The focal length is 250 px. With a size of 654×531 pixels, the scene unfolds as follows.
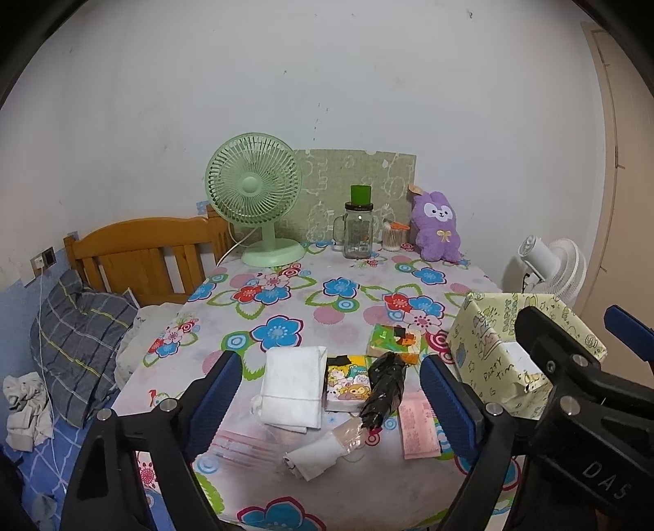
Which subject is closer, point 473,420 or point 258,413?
point 473,420

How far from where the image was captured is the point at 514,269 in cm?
83.2

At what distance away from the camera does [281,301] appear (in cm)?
48.1

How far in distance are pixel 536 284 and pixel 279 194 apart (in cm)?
88.3

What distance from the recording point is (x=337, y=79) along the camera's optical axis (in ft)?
1.79

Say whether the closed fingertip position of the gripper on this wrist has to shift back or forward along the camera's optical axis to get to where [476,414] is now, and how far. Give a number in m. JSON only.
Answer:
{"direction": "back", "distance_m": 0.067}

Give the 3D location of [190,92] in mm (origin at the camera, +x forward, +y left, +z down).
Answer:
(525, 440, -614)

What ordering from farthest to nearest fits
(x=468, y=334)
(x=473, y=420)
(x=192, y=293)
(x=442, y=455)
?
1. (x=192, y=293)
2. (x=468, y=334)
3. (x=442, y=455)
4. (x=473, y=420)

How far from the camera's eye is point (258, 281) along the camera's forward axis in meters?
0.55

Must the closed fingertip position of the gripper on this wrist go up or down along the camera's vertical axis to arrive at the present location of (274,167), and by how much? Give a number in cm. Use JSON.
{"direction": "up", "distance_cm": 28.1}

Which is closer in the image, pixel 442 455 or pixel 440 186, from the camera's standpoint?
pixel 442 455

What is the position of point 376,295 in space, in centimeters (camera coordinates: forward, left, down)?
(49.4, -9.4, 1.9)

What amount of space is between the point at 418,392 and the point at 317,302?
256 mm

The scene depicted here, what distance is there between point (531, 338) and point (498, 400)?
0.17m

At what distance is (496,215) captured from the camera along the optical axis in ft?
2.41

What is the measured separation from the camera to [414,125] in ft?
2.00

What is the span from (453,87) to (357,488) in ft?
3.16

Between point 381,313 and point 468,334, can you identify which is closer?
point 468,334

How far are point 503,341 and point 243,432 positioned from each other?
0.39 meters

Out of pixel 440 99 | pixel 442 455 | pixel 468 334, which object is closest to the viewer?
pixel 442 455

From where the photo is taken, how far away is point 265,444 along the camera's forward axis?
0.22 m

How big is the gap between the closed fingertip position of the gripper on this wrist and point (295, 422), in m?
0.14

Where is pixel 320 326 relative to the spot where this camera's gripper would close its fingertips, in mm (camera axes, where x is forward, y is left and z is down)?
(280, 15, 32)

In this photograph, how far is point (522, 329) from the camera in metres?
0.09

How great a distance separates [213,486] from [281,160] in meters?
0.55

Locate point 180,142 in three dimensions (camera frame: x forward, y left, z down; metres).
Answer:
(0.608, 0.480, -0.463)

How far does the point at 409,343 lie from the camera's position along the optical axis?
0.34 m
